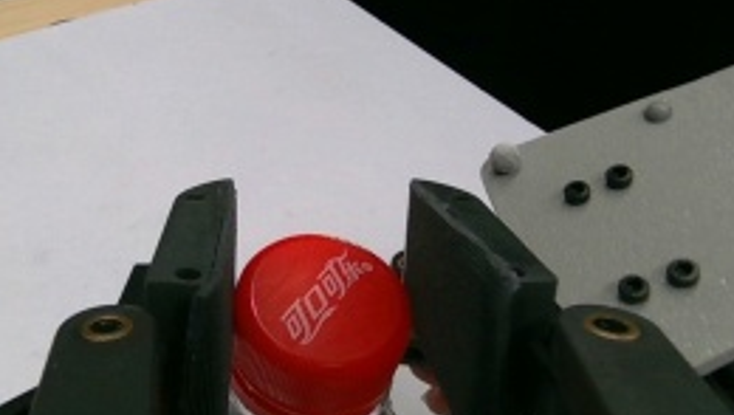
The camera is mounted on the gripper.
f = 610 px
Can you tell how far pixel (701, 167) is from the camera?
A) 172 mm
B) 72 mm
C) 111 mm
C)
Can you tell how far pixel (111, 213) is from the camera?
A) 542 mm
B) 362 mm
B)
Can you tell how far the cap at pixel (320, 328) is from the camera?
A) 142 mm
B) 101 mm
B)
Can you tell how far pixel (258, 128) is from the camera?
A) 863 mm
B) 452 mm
B)
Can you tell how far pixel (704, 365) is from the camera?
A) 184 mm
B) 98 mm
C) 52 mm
B)
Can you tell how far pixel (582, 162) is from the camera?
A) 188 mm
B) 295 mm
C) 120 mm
C)
